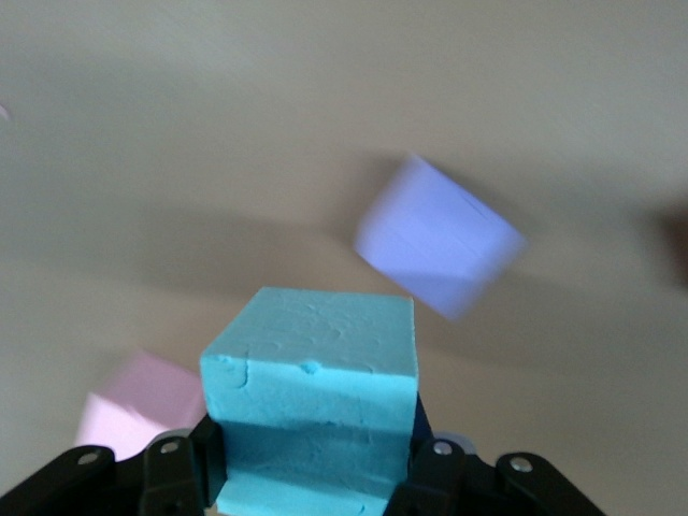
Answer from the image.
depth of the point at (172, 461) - 106 millimeters
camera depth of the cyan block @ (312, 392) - 117 millimeters
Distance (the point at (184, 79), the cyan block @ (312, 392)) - 224 millimeters
